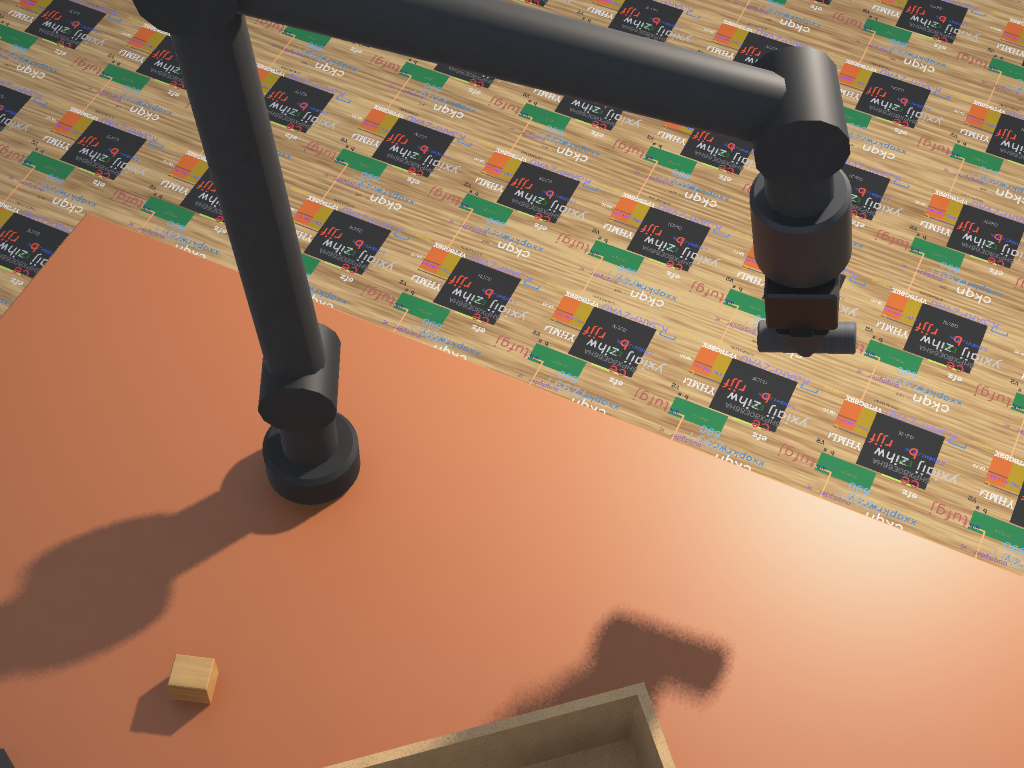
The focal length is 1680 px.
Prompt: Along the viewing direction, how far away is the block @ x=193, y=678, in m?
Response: Approximately 1.20 metres.

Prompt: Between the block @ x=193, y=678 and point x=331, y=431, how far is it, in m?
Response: Approximately 0.21 metres.

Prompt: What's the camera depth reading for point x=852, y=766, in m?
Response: Approximately 1.19 metres.

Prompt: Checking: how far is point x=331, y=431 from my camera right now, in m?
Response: Approximately 1.27 metres.

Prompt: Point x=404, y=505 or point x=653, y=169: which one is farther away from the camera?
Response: Point x=653, y=169.

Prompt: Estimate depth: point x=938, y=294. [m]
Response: Approximately 2.38 metres.

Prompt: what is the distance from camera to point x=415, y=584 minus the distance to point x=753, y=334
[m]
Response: Approximately -1.06 metres.

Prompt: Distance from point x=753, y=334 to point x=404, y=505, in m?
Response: Approximately 1.12 metres.

